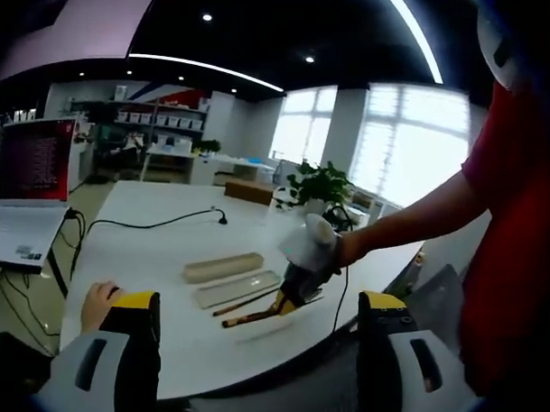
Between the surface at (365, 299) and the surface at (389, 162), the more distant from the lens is the surface at (389, 162).
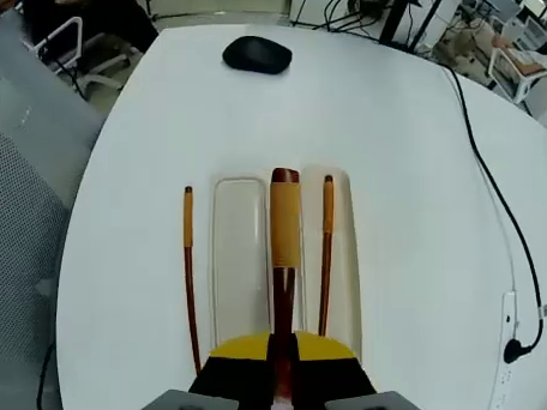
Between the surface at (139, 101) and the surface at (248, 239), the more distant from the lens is the surface at (139, 101).
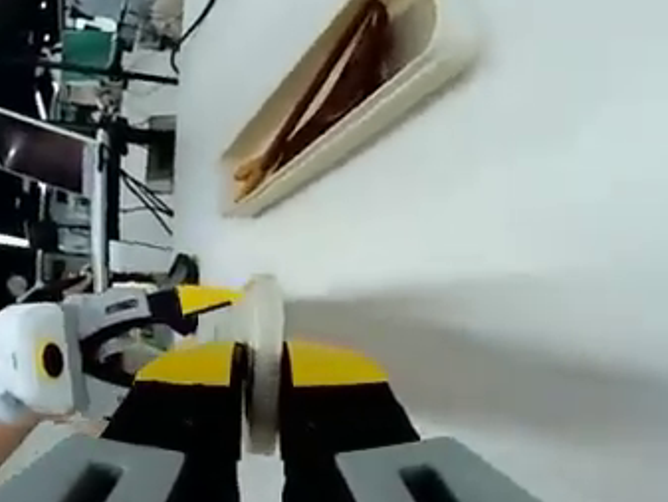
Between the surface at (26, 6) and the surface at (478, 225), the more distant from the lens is the surface at (26, 6).
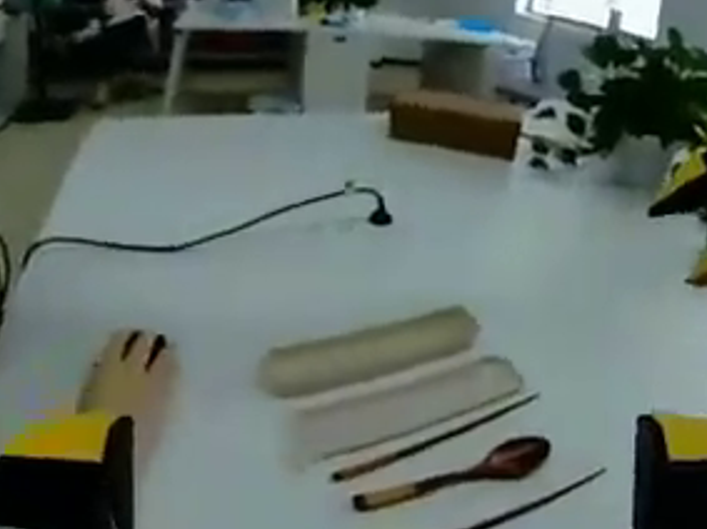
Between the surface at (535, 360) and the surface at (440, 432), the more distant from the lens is the surface at (535, 360).
